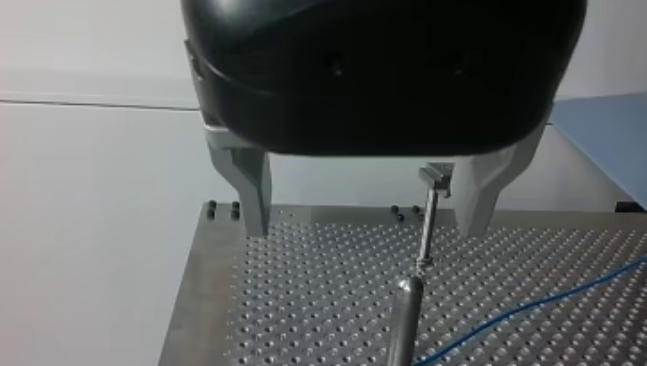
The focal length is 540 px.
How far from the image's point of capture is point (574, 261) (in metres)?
0.618

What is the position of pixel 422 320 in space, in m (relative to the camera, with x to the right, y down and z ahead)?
(0.089, 0.123, 0.482)

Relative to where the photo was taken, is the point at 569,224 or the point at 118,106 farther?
the point at 118,106

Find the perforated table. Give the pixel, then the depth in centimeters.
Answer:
[297,320], 46.7 centimeters

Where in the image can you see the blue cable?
(547, 300)

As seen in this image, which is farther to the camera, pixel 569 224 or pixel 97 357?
pixel 97 357

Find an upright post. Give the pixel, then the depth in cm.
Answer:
[403,313], 22.5 cm

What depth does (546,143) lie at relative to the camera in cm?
120.6

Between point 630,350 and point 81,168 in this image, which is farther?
point 81,168

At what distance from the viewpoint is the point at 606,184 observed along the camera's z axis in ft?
4.109

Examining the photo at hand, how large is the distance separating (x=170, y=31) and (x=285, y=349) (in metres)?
0.798

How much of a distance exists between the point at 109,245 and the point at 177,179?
0.739 feet

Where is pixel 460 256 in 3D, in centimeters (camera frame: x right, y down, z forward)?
(15.4, 8.3, 61.1)

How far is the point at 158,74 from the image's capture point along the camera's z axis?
42.65 inches

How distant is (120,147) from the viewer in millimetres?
1141

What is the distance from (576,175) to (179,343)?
3.522ft

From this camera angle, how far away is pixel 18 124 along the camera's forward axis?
3.623 feet

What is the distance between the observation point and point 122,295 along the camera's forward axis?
1269 millimetres

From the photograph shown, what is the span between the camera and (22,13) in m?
1.029

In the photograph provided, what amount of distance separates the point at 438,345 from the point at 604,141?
0.799 m
